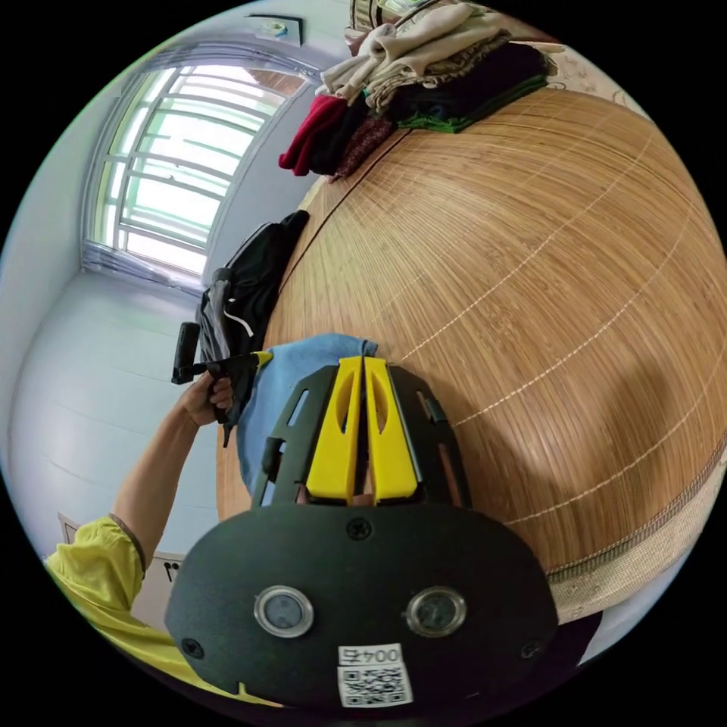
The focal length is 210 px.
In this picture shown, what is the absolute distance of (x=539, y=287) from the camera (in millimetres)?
91

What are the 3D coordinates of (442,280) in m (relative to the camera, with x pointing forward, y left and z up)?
(0.151, -0.060, 0.070)

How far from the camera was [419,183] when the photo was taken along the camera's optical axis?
20.8 cm

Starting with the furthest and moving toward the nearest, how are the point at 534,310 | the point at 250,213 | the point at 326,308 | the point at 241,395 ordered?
the point at 250,213 > the point at 241,395 > the point at 326,308 > the point at 534,310

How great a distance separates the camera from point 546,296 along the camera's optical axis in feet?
0.288

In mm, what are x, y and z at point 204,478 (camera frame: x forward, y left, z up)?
(1216, 1244, -842)

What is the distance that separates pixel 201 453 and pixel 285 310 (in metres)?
1.588

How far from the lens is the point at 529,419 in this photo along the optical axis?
0.084 m

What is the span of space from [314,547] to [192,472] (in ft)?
6.191

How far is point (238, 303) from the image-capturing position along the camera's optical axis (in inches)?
23.68

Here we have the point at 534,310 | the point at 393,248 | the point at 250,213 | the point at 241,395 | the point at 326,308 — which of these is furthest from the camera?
the point at 250,213

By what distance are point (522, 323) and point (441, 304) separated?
0.208ft

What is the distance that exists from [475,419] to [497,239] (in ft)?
0.415

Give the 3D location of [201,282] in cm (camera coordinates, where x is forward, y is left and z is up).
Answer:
(175.5, 176.7, 92.9)

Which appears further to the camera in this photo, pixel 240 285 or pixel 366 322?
pixel 240 285

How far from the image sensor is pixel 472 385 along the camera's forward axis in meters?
0.114

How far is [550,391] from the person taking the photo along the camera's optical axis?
0.079m

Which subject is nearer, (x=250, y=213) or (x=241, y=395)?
(x=241, y=395)

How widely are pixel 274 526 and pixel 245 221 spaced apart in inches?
83.98

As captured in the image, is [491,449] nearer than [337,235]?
Yes

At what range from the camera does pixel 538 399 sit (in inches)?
3.27

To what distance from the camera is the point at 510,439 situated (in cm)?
8.9

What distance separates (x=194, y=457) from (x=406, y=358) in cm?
188.4
